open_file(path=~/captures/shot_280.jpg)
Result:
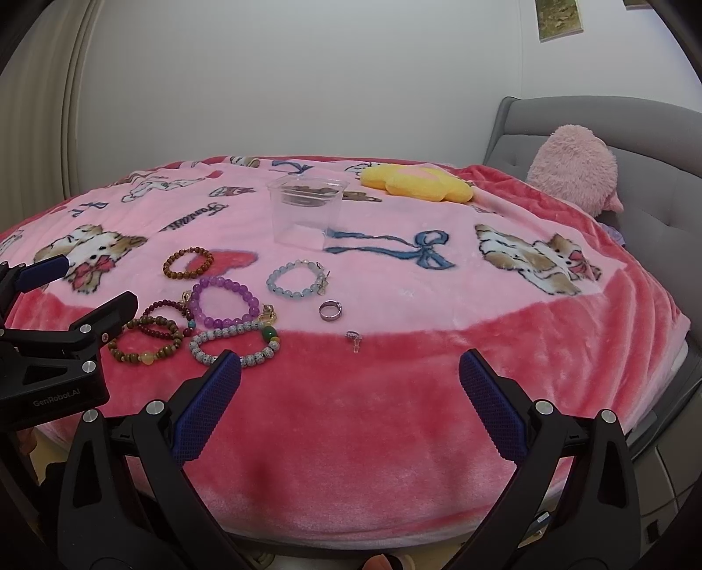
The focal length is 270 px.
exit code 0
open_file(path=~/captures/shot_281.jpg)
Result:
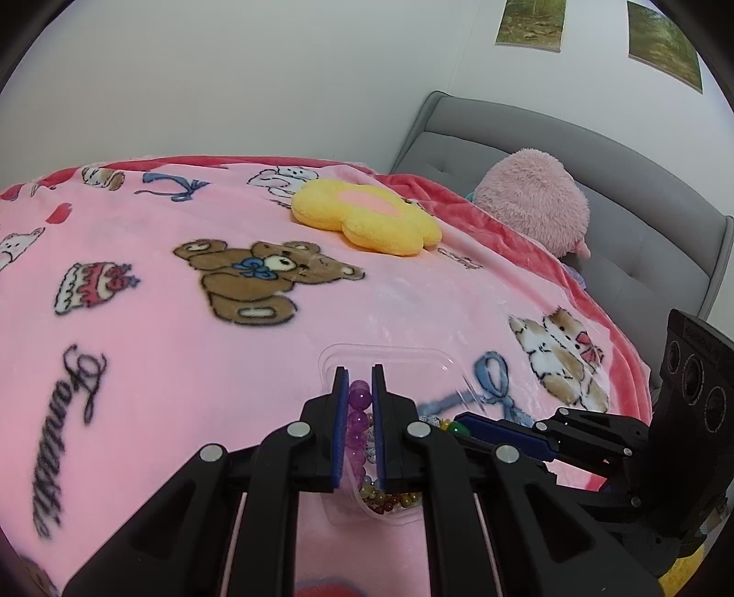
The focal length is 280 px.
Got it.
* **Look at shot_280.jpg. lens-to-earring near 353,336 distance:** 22.3 cm.
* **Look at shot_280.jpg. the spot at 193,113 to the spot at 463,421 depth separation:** 100.7 cm.
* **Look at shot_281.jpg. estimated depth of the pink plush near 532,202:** 70.8 cm.
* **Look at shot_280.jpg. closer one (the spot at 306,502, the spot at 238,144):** The spot at 306,502.
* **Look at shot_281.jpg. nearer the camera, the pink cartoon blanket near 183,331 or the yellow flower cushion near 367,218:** The pink cartoon blanket.
